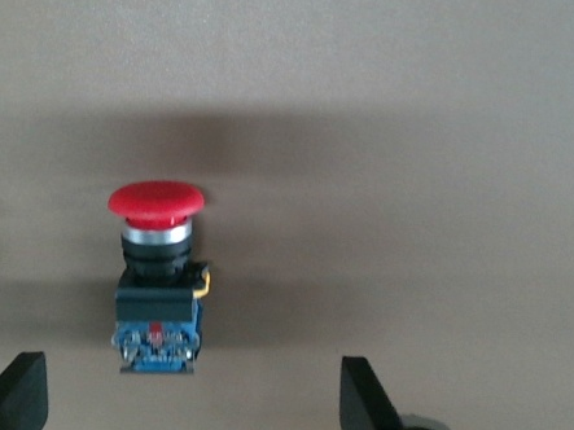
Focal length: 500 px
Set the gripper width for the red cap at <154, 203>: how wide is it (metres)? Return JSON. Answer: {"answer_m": 0.038}
